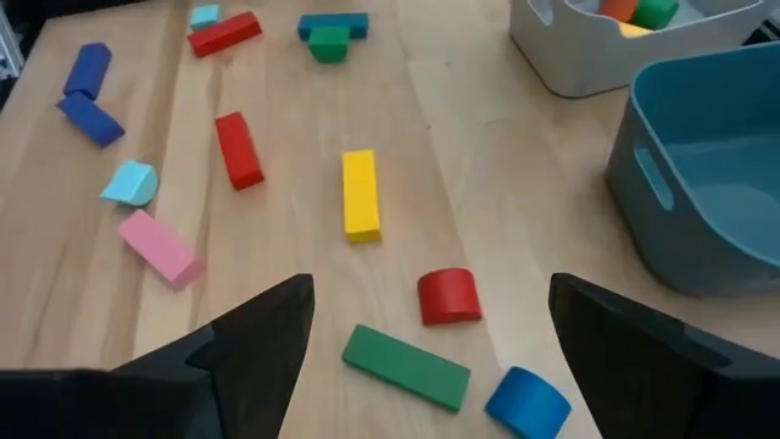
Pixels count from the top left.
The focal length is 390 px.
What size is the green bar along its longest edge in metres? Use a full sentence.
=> At its longest, the green bar measures roughly 0.074 m.
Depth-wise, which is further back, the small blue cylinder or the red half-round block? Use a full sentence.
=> Comparing how far the small blue cylinder and the red half-round block are from the camera, the farther is the red half-round block.
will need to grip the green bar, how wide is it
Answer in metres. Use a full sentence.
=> To grasp the green bar, the gripper must open about 0.024 m.
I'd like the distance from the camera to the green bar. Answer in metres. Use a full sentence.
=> The distance from the camera to the green bar is 0.229 m.
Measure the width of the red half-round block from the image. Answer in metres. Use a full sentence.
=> For the red half-round block, the width is 0.036 m.
